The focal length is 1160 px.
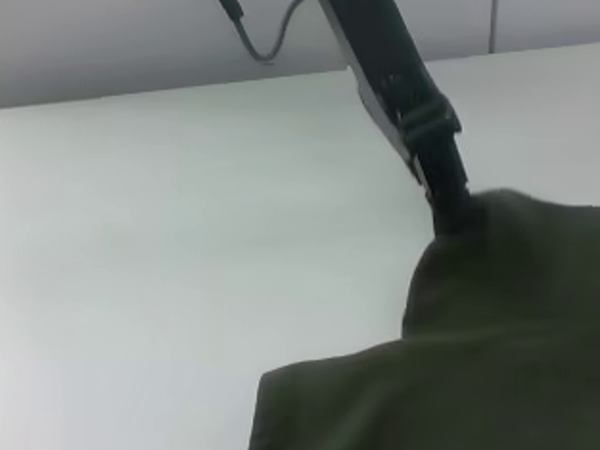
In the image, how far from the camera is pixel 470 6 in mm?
830

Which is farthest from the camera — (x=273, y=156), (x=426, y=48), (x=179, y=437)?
(x=426, y=48)

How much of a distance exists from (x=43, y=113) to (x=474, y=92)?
0.953ft

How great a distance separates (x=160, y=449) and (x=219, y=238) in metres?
0.172

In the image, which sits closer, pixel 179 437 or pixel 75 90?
pixel 179 437

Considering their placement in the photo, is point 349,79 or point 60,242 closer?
point 60,242

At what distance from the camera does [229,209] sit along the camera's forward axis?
64.9cm

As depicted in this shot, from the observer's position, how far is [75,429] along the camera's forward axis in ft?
1.582

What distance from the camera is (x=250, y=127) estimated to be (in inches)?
29.48

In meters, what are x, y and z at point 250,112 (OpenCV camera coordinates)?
(-0.033, -0.075, 0.771)

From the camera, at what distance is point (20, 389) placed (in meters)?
0.509

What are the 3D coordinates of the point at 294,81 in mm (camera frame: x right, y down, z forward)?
(-4, -101, 811)

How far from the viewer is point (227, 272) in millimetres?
589

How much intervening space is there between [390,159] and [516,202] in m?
0.098

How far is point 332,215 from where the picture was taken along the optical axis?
640mm

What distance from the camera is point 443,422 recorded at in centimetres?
47.4

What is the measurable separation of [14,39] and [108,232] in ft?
0.768

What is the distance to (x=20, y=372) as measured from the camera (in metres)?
0.519

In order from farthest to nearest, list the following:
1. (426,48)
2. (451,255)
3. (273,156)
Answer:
(426,48)
(273,156)
(451,255)

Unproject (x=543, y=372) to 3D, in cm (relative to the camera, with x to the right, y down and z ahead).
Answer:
(10.3, 6.3, 50.0)

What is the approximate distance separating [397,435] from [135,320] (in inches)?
5.95

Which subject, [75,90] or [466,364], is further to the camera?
[75,90]

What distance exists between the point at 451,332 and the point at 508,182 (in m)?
0.158
